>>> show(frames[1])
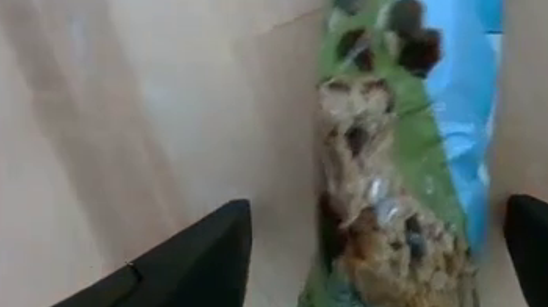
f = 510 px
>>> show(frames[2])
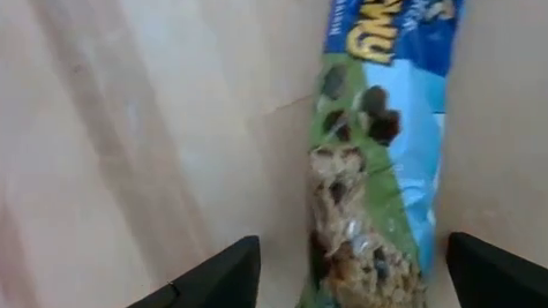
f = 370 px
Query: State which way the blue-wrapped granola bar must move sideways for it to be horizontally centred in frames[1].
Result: Left
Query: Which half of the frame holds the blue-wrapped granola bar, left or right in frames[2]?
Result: Right
